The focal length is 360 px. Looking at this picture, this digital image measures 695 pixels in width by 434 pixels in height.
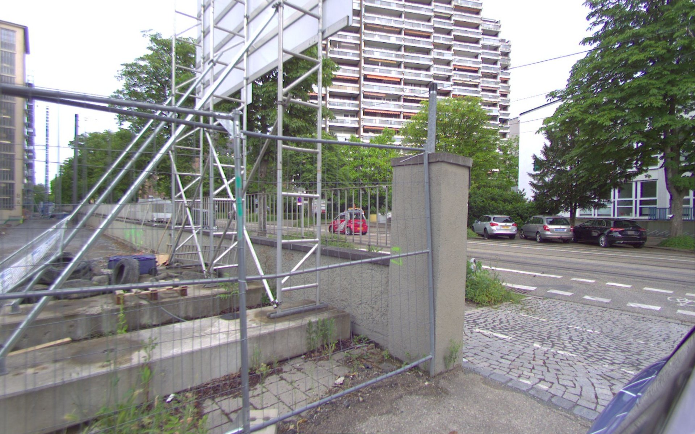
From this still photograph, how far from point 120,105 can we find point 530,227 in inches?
921

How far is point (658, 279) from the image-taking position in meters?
8.77

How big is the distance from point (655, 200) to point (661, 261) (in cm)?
2509

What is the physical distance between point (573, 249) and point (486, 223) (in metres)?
7.25

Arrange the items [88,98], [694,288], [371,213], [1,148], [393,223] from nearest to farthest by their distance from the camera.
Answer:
[88,98] → [393,223] → [371,213] → [694,288] → [1,148]

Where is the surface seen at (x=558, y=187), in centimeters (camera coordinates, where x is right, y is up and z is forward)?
(1438, 160, 2400)

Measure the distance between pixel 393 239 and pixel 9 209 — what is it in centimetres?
7282

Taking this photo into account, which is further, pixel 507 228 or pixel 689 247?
pixel 507 228

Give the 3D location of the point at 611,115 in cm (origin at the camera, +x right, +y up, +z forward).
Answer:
(1196, 420, 1600)

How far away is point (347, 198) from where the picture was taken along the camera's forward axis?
4397 millimetres

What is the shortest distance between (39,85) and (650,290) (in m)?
10.3

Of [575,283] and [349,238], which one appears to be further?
[575,283]

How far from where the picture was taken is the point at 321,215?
4.14m

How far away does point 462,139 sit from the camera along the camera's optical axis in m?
26.3

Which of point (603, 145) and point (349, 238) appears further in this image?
point (603, 145)

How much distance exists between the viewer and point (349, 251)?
4.16 meters

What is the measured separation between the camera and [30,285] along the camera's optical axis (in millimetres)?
4623

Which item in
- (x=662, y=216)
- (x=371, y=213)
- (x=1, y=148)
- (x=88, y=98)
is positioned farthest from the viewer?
(x=1, y=148)

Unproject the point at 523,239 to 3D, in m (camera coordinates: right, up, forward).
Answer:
(10.96, -1.54, 21.81)

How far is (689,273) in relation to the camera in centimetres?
956

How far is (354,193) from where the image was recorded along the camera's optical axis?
14.2ft

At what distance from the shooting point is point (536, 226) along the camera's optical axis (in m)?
20.8

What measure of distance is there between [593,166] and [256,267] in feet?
68.5
